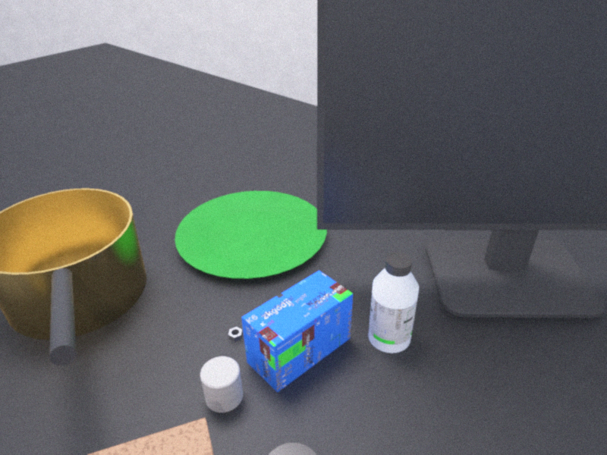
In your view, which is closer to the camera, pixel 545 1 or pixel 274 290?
pixel 545 1

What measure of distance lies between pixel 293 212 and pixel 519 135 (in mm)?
401

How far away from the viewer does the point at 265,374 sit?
22.25 inches

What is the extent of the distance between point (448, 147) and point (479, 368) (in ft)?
0.895

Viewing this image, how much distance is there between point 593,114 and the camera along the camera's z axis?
56.7 cm

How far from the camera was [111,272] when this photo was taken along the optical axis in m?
0.623

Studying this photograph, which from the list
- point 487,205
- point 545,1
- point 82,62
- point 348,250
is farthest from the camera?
point 82,62

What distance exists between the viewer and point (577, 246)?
778mm

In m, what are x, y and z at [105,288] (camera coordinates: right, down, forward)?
(-0.258, 0.079, 0.623)

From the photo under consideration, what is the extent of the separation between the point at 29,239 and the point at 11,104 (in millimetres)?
840

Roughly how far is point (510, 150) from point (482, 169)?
0.039 meters

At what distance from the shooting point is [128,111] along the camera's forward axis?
1300mm

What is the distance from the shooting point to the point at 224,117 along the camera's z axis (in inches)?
49.40

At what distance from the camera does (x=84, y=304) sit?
2.012 feet

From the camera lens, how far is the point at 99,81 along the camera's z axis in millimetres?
1513

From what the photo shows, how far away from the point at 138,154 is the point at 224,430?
738 mm

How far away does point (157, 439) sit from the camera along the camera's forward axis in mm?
430

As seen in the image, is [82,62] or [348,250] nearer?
[348,250]

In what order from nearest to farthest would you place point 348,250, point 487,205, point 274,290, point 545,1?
point 545,1, point 487,205, point 274,290, point 348,250

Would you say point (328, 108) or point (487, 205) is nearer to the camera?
point (328, 108)

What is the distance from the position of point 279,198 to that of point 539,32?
0.504 m

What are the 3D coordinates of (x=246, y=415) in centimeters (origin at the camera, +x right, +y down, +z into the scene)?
(-6.3, 20.9, 53.5)

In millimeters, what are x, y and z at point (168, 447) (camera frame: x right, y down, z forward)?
(-119, 194, 423)
